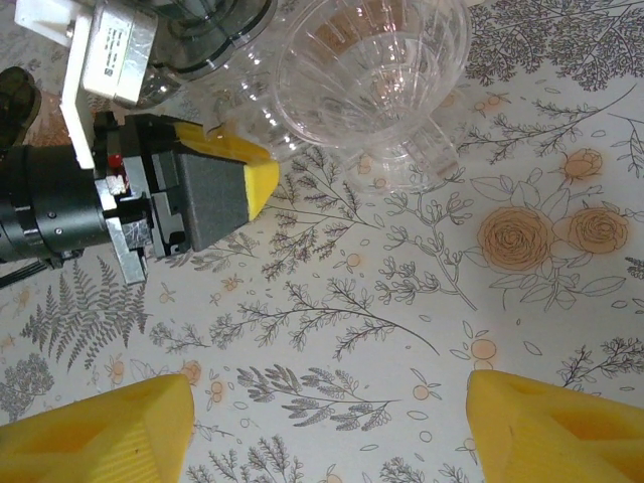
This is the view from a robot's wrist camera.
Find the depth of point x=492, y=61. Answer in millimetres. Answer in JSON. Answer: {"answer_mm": 259}
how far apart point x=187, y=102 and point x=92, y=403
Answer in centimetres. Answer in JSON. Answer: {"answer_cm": 34.3}
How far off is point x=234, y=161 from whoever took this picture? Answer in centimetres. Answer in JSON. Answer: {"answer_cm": 21.0}
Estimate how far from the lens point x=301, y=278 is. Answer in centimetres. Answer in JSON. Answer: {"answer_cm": 27.1}
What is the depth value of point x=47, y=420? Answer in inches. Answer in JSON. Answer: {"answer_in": 2.7}
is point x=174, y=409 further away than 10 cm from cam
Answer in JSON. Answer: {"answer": false}
